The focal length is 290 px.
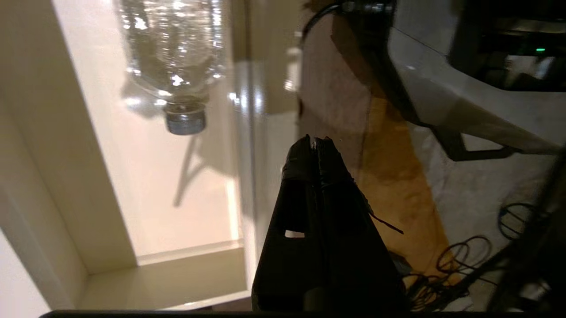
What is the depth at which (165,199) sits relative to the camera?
300mm

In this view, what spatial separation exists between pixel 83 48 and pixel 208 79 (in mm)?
98

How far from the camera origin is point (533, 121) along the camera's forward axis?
442mm

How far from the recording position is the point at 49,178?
0.256 meters

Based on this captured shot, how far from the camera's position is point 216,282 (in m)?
0.293

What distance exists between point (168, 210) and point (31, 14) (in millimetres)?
197

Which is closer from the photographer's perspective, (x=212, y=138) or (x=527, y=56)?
(x=212, y=138)

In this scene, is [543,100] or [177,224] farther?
[543,100]

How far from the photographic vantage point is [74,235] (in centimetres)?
28.2

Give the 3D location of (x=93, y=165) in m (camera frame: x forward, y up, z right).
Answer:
(0.264, -0.002, -0.176)

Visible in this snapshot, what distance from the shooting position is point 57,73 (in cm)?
22.7

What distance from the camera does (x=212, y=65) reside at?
246 millimetres

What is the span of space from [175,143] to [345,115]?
0.475m

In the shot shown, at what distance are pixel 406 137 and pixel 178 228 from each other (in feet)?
2.061

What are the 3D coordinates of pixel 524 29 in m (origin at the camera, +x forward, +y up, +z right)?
(0.425, 0.200, 0.360)

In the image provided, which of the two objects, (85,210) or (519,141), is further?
(519,141)

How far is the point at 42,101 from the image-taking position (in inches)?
9.13

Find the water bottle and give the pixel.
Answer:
(173, 49)
